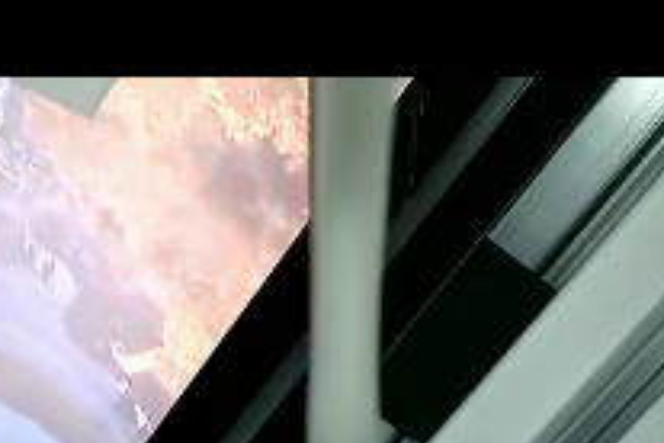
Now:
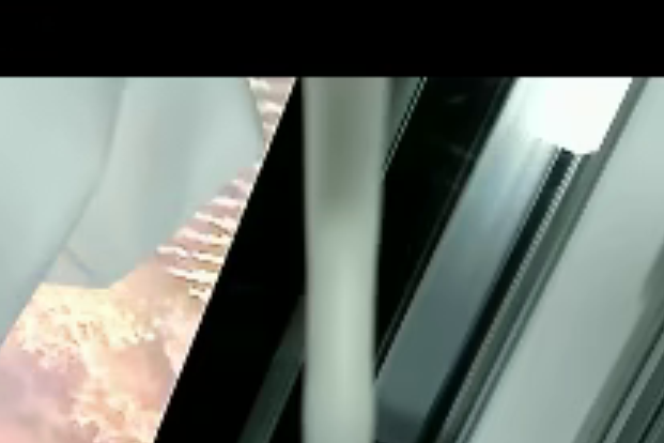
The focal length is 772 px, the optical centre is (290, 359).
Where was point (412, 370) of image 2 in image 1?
[529, 219]
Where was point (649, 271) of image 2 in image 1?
out of view
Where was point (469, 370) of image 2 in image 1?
[580, 230]
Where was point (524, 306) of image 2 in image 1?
[644, 177]
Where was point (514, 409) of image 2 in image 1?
[614, 261]
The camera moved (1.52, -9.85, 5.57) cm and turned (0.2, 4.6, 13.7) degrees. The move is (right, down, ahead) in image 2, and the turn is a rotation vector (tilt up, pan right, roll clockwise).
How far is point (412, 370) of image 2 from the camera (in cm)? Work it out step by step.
Same point in image 1: (529, 219)
Lens distortion: small
Corrected for the turn = (529, 219) rotated by (-0.2, -4.6, -13.7) degrees = (425, 180)
Disparity in y = 180 - 370 = -190 px
Pixels from centre = 180 - 359 = -179 px
Depth = (focal length * move down - pixels from centre * move ahead) / disparity = (772 * (-9.85) - (-179) * 5.57) / (-190) = (-7604.2 - (-997.03)) / (-190) = -6607.17 / (-190) = 34.8 cm
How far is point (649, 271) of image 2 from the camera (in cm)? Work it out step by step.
Same point in image 1: out of view, so can't triangulate
Depth: about 31.8 cm
